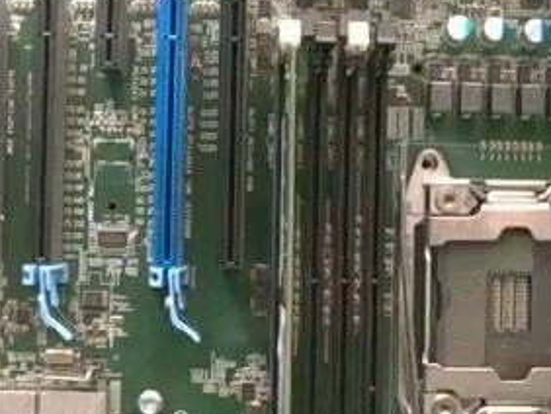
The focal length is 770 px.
- From this vantage point, how far off is pixel x=383, y=360?
- ~259 mm
- In this picture, how far from the camera is pixel x=57, y=377?
- ~254 mm
- Could you estimate how far pixel x=524, y=184 is from the camera?
- ~262 mm
- Camera distance of pixel x=401, y=305?
- ~258 mm
- Estimate how far from the lens pixel x=36, y=116 is.
- ~249 mm
- What's the depth to pixel x=233, y=332?
- ~259 mm
